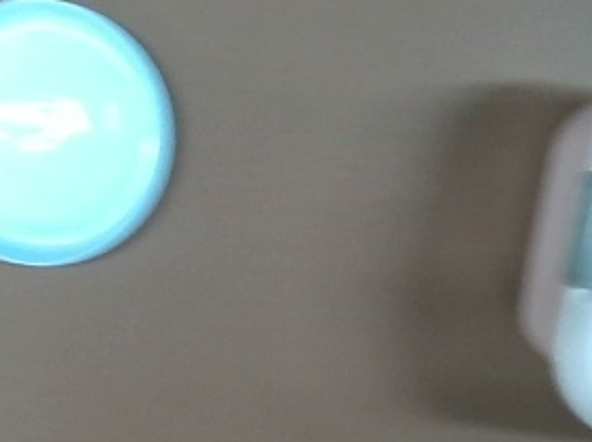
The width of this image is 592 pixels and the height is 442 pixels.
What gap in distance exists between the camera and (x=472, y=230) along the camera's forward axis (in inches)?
24.45

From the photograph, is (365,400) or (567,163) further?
(365,400)

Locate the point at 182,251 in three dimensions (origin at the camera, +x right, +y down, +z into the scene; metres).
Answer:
(-0.085, 0.023, 0.604)

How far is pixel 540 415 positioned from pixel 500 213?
16.0 centimetres

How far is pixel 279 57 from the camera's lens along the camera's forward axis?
0.60 metres

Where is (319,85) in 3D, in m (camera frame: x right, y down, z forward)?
(0.015, -0.096, 0.606)

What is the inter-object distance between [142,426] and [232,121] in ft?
0.79

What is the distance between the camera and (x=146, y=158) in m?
0.59

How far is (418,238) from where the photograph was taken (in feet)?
2.03

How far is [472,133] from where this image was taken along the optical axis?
2.024ft

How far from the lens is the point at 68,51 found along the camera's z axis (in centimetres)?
58.0

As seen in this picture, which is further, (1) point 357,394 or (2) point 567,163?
(1) point 357,394

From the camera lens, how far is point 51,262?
1.903 feet

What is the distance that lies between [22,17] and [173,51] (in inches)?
4.22

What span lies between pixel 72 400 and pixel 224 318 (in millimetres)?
133

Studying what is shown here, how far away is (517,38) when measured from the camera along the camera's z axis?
0.62m

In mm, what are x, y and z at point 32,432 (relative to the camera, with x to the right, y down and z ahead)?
(-202, 162, 600)

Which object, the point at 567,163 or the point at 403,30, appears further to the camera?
the point at 403,30

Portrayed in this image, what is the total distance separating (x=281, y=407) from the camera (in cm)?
61.6

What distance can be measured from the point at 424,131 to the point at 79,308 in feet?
0.94

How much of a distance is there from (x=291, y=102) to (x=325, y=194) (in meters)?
0.07
